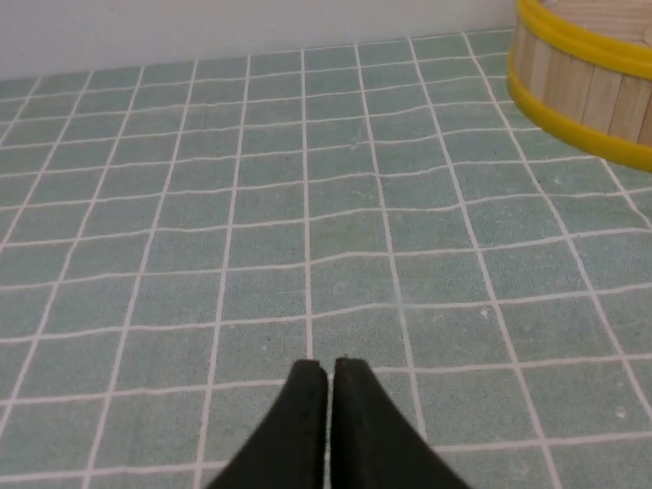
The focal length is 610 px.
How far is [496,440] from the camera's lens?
258 mm

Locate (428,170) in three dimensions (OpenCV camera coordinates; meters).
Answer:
(0.068, -0.049, 0.405)

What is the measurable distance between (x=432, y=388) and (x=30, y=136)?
0.375 m

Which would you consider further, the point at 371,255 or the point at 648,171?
the point at 648,171

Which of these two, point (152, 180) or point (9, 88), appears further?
point (9, 88)

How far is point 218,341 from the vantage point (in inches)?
12.18

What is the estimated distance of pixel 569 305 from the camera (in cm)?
30.9

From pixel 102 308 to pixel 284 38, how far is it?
0.325m

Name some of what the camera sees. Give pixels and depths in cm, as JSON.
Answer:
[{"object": "green checked cloth", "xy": [259, 272], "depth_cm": 34.6}]

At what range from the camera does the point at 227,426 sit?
0.272 meters

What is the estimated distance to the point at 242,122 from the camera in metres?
0.473

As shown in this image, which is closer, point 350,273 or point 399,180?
point 350,273

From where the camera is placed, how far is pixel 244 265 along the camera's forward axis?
351 millimetres

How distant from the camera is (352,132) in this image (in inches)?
17.63

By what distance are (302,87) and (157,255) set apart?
21.6 cm

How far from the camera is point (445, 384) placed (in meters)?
0.280

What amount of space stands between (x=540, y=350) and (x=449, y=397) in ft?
0.168

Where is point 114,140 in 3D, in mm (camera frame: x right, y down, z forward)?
(-161, -79, 467)
